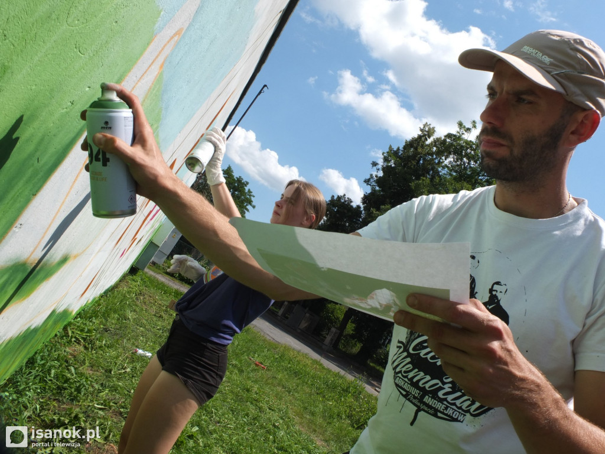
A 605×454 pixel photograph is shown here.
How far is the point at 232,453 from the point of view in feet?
13.7

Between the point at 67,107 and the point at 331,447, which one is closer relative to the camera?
the point at 67,107

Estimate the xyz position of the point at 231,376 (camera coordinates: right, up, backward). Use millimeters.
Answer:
(-977, -2072, -6449)

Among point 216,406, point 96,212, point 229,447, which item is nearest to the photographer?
point 96,212

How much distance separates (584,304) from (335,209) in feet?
90.9

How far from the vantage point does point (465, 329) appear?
108 centimetres

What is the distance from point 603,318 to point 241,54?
3.13 metres

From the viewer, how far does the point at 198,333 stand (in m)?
2.76

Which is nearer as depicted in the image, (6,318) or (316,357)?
(6,318)

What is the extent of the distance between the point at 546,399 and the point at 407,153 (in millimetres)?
27215

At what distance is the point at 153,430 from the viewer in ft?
8.05

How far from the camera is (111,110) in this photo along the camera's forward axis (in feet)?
4.00

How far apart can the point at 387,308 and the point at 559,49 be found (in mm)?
1223

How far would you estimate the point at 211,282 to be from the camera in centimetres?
297

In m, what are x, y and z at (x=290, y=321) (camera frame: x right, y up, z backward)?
(-0.67, -5.51, -27.09)

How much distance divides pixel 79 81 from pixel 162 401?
1.83 metres

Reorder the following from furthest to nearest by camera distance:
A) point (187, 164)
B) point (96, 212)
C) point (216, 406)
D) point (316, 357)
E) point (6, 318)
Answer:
point (316, 357) → point (216, 406) → point (187, 164) → point (6, 318) → point (96, 212)

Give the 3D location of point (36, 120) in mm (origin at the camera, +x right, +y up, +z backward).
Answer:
(-682, 272, -1197)

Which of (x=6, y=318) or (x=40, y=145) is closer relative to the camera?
(x=40, y=145)

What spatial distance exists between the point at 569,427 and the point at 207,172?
8.45 ft

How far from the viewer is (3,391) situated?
2.93m

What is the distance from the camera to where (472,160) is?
25391 mm

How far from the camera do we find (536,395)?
114cm
